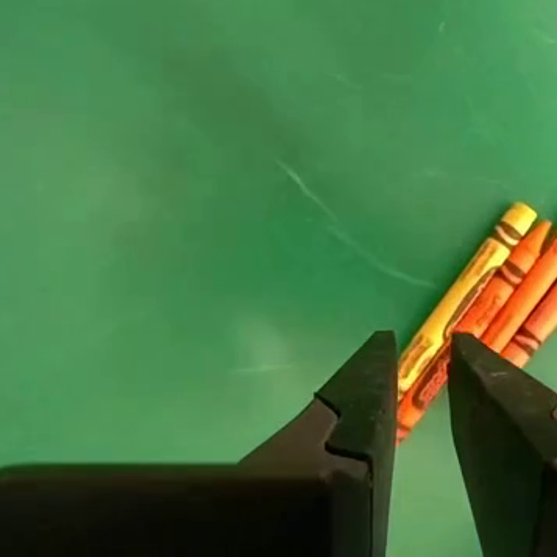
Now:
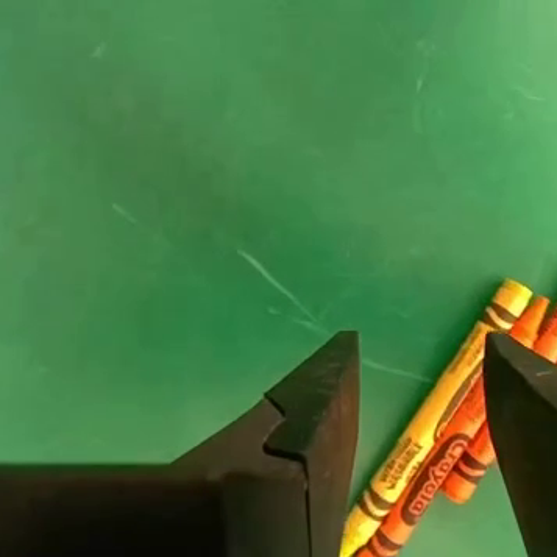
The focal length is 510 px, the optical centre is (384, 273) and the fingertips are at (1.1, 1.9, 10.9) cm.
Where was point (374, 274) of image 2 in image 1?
[398, 193]
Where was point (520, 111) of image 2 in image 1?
[536, 52]
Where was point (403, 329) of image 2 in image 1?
[420, 242]
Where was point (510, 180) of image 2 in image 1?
[523, 114]
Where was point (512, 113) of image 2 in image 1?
[527, 54]
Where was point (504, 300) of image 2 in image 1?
[512, 219]
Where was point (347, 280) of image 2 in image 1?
[374, 196]
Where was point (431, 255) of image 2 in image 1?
[449, 179]
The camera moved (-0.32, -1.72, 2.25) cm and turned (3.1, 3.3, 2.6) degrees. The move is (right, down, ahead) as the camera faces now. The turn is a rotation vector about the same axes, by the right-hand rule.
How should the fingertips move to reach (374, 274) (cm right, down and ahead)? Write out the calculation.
In image 1: (398, 193)
Lens distortion: small
Without the rotation = (398, 193) rotated by (-3.1, -3.3, -2.6) degrees = (366, 221)
Parallax in y = 221 - 274 = -53 px
Pixels from centre = 221 - 273 = -52 px
Depth = (focal length · move down - pixels from centre · move ahead) / parallax = (510 · (-1.72) - (-52) · 2.25) / (-53) = (-877.2 - (-117)) / (-53) = -760.2 / (-53) = 14.3 cm
Right of the camera = (x - centre x) · depth / focal length = (374 - 384) · 14.3 / 510 = -0.3 cm
Down from the camera = (y - centre y) · depth / focal length = (274 - 273) · 14.3 / 510 = 0.0 cm
From the fingertips = (right, down, depth) - fingertips = (-0.3, 0.0, 14.3) - (1.1, 1.9, 10.9) = (-1.4, -1.9, 3.4) cm
Between the fingers? no
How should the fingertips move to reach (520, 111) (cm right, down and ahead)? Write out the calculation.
In image 1: (536, 52)
Lens distortion: small
Without the rotation = (536, 52) rotated by (-3.1, -3.3, -2.6) degrees = (492, 81)
Parallax in y = 81 - 111 = -30 px
Pixels from centre = 81 - 273 = -192 px
Depth = (focal length · move down - pixels from centre · move ahead) / parallax = (510 · (-1.72) - (-192) · 2.25) / (-30) = (-877.2 - (-432)) / (-30) = -445.2 / (-30) = 14.8 cm
Right of the camera = (x - centre x) · depth / focal length = (520 - 384) · 14.8 / 510 = 3.9 cm
Down from the camera = (y - centre y) · depth / focal length = (111 - 273) · 14.8 / 510 = -4.7 cm
From the fingertips = (right, down, depth) - fingertips = (3.9, -4.7, 14.8) - (1.1, 1.9, 10.9) = (2.8, -6.6, 3.9) cm
Between the fingers? no
